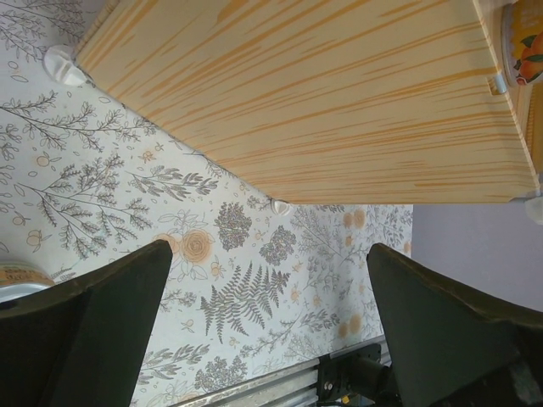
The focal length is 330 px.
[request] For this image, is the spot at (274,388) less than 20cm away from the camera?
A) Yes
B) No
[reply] B
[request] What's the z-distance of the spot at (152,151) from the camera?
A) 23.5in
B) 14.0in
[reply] B
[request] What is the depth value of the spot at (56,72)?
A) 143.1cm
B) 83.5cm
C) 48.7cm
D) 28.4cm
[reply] D
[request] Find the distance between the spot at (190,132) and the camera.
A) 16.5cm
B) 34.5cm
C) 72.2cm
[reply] B
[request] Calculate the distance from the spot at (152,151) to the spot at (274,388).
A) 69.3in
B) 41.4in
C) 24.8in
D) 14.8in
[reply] D
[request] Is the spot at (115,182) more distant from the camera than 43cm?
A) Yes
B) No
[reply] B
